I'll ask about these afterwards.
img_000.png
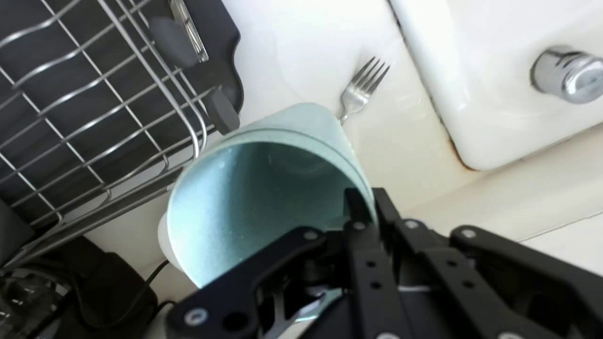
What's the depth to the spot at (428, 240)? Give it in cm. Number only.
11.8
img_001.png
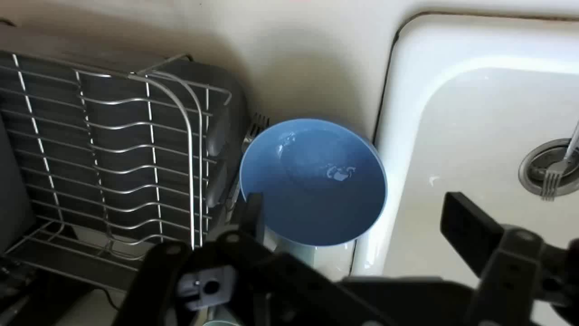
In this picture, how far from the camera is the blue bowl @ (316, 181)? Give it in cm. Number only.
44.7
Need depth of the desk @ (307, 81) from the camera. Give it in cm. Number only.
38.6
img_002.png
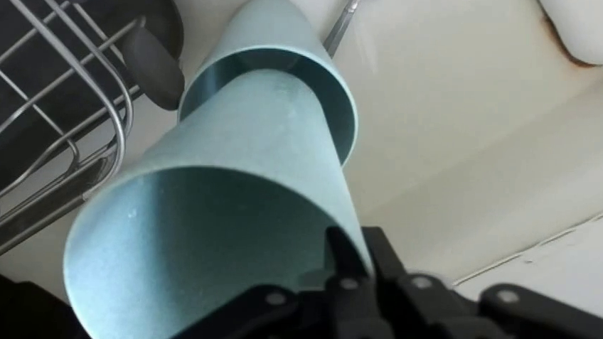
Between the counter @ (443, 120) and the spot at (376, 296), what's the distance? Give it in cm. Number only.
30.3
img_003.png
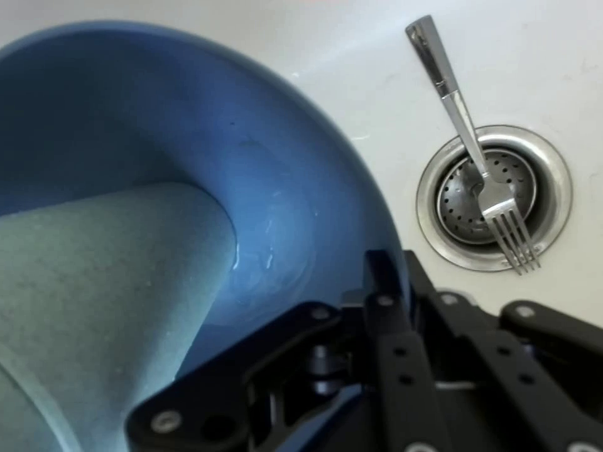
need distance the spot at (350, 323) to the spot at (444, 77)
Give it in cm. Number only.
26.5
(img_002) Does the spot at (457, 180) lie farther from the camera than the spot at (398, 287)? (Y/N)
Y
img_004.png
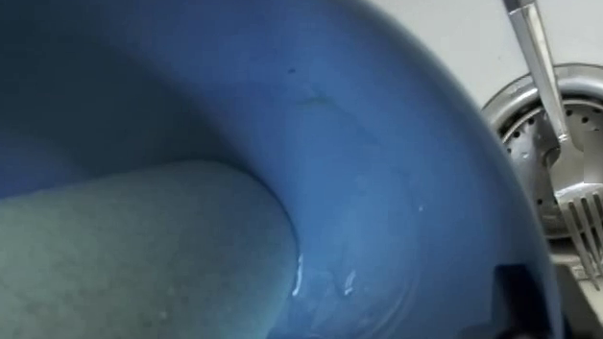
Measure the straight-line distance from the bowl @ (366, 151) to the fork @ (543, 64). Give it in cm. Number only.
17.9
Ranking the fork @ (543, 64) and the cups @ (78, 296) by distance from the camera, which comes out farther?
fork
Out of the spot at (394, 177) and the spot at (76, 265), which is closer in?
spot at (76, 265)
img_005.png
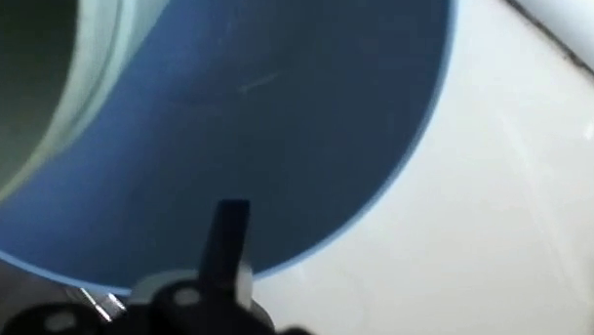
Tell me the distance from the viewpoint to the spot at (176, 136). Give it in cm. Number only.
24.5
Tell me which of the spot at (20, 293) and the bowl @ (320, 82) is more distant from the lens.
spot at (20, 293)
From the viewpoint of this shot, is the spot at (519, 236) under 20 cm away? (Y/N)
N
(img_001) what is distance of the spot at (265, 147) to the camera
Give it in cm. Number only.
39.8
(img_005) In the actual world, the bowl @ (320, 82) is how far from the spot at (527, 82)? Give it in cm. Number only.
7.0
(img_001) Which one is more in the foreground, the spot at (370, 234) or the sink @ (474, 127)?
spot at (370, 234)
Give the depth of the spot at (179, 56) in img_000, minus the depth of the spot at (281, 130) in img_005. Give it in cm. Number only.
3.4
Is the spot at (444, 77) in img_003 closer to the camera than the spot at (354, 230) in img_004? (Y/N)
N
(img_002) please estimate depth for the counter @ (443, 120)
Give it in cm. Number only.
40.5
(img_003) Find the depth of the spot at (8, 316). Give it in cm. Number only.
9.3
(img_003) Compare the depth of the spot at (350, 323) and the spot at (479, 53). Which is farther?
spot at (479, 53)
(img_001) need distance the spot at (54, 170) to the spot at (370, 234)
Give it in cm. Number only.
46.1
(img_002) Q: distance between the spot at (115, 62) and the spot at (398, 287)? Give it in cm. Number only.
27.5
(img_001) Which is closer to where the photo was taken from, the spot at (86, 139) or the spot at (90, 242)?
spot at (86, 139)
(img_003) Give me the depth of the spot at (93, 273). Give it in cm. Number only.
11.8
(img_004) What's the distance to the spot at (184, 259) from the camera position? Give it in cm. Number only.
15.6
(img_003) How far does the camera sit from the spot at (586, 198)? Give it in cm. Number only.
34.5
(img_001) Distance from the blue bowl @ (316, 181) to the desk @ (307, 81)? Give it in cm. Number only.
13.5
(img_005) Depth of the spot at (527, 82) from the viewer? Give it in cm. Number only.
23.5
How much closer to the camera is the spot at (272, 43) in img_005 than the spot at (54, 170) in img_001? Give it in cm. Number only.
24.1
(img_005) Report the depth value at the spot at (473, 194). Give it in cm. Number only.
25.3
